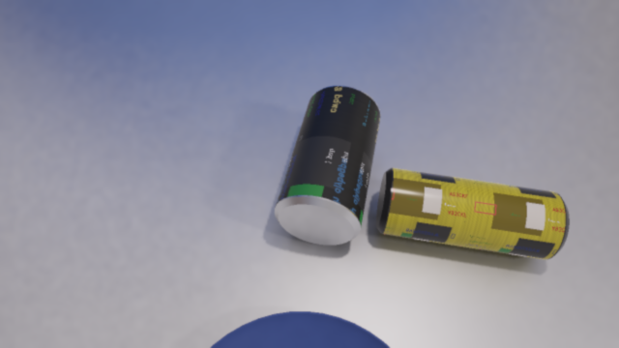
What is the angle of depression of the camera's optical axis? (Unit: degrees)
55
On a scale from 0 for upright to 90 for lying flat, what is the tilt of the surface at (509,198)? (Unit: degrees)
88
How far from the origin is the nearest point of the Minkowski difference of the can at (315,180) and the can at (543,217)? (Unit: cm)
1.1
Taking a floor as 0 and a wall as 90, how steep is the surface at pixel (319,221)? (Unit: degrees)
90
